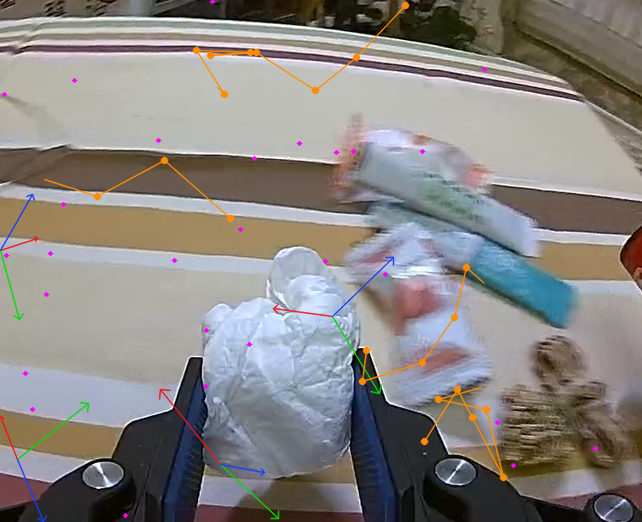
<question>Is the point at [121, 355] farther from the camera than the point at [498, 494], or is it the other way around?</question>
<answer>The point at [121, 355].</answer>
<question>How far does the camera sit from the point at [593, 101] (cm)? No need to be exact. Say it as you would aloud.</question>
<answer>One hundred forty-one centimetres.</answer>
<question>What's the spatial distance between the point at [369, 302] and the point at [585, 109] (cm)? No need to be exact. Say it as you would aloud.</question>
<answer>Twenty-seven centimetres.</answer>
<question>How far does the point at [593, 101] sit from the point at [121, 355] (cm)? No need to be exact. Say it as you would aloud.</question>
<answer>One hundred sixty-two centimetres.</answer>
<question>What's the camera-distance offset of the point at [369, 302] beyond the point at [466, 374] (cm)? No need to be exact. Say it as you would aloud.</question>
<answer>Three centimetres.</answer>
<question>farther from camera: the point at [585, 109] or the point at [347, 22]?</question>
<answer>The point at [347, 22].</answer>
